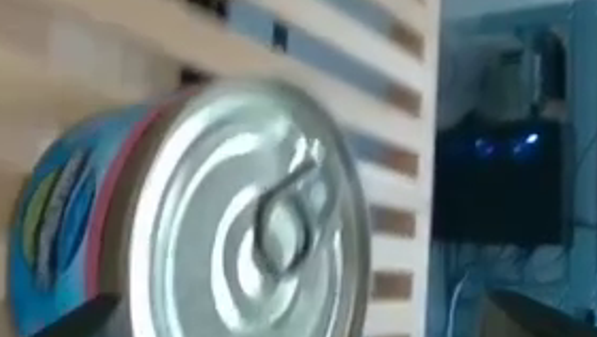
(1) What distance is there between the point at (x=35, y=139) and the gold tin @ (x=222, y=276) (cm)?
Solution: The point at (x=35, y=139) and the gold tin @ (x=222, y=276) sit about 5.4 cm from each other.
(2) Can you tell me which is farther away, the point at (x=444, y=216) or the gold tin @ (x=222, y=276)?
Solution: Of the point at (x=444, y=216) and the gold tin @ (x=222, y=276), the camera is farther from the point at (x=444, y=216).
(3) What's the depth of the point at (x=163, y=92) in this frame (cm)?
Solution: As far as I can tell, the point at (x=163, y=92) is 18.9 cm from the camera.
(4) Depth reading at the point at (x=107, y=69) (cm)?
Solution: From the viewpoint of this photo, the point at (x=107, y=69) is 17.3 cm away.
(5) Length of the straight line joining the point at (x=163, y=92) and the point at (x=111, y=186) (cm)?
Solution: Between the point at (x=163, y=92) and the point at (x=111, y=186), the distance is 6.5 cm.
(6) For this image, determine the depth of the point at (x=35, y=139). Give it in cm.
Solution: The z-distance from the camera to the point at (x=35, y=139) is 15.4 cm.
